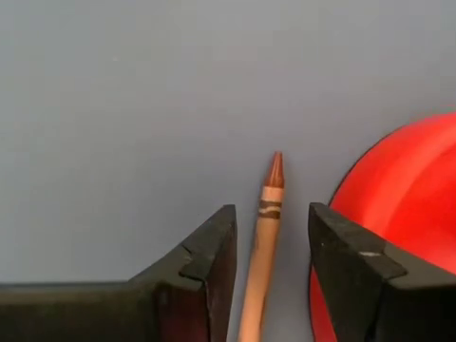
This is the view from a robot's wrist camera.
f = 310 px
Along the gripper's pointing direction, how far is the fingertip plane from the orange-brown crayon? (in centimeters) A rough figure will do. 1cm
